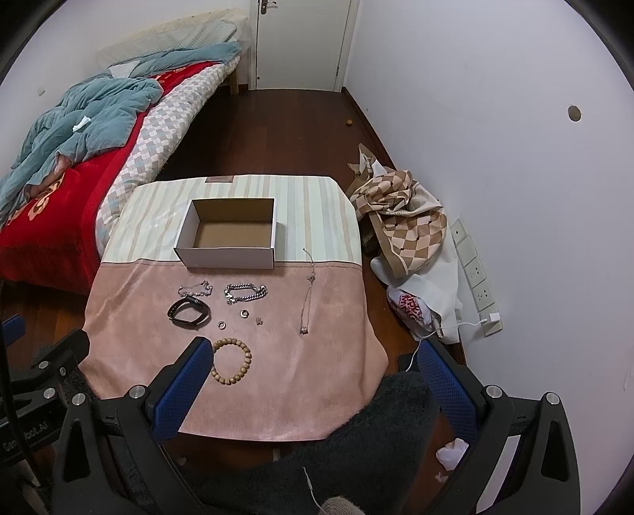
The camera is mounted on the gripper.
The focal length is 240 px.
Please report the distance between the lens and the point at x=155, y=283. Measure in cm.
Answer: 41 centimeters
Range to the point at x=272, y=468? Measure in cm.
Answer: 27 centimeters
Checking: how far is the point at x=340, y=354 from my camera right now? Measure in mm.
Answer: 392 millimeters
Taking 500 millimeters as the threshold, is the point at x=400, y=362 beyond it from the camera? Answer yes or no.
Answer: yes
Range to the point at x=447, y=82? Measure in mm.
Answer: 677 millimeters
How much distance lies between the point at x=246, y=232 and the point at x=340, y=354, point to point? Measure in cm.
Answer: 30 centimeters
